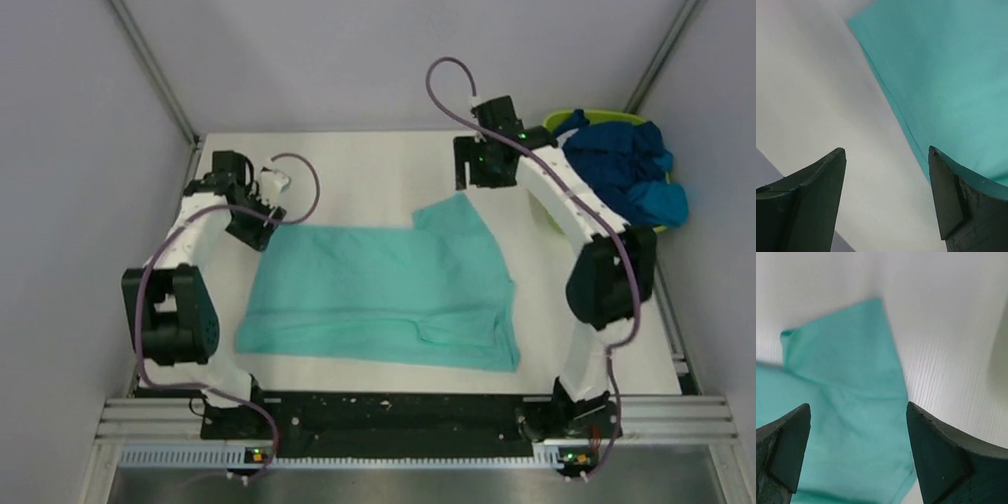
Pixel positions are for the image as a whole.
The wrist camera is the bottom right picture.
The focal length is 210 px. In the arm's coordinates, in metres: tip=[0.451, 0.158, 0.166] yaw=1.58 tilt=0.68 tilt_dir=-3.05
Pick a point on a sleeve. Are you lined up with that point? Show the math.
Sleeve: at (848, 357)
Where the gripper would land if it went straight down: (867, 373)
Gap right in the image ≈ -0.028 m
Gap up in the image ≈ 0.023 m
Image right, in the arm's axes = (cos(yaw), sin(yaw)) = (cos(1.58), sin(1.58)) = (-0.009, 1.000)
Image up, in the arm's axes = (-sin(yaw), cos(yaw)) = (-1.000, -0.009)
Move = gap right · image right + gap up · image up = -0.028 · (-0.009, 1.000) + 0.023 · (-1.000, -0.009) = (-0.023, -0.028) m
Goal = tip + move = (0.451, 0.158) + (-0.023, -0.028) = (0.428, 0.130) m
Length of the move = √((-0.023)² + (-0.028)²) = 0.036 m
Lined up (within 0.02 m)? 0.036 ≥ 0.02, so no
